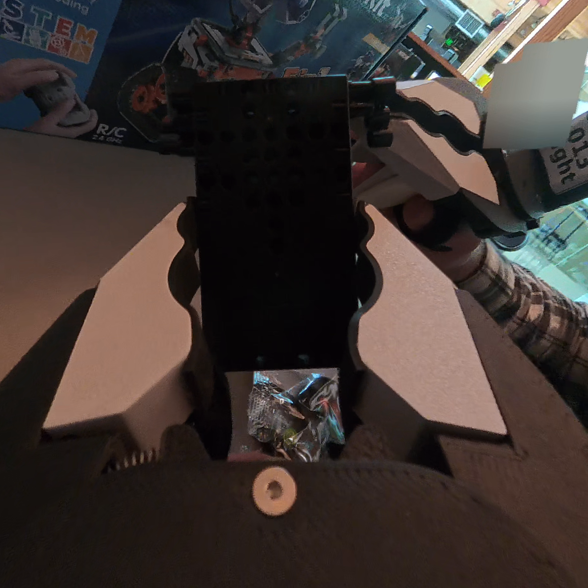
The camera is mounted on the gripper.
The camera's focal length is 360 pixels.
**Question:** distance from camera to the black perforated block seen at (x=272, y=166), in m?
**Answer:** 0.118

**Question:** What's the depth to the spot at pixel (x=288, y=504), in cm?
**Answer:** 5.4

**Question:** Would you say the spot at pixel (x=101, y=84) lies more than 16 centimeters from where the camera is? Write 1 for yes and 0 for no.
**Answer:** 1

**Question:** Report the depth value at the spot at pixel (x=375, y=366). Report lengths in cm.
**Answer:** 7.4

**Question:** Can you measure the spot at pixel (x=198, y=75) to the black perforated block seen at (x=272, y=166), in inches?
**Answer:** 7.7

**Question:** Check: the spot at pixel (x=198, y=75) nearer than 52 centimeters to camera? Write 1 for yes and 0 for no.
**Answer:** 1

